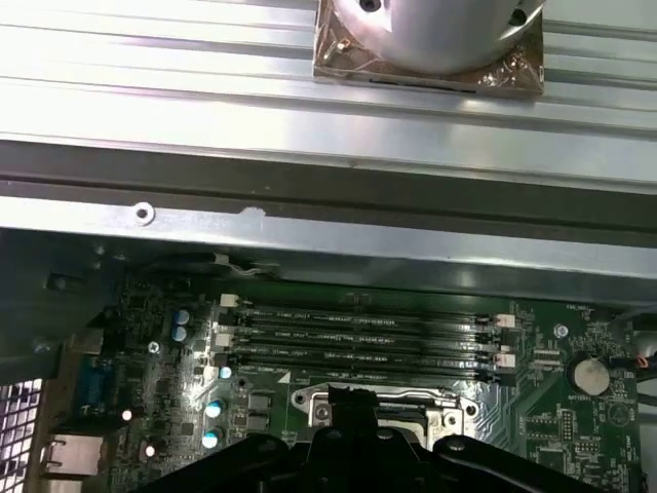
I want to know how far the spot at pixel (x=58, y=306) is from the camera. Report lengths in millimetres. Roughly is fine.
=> 153 mm.
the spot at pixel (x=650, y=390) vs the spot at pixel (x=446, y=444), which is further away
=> The spot at pixel (x=650, y=390).
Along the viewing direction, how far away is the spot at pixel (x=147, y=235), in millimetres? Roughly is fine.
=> 86 mm.
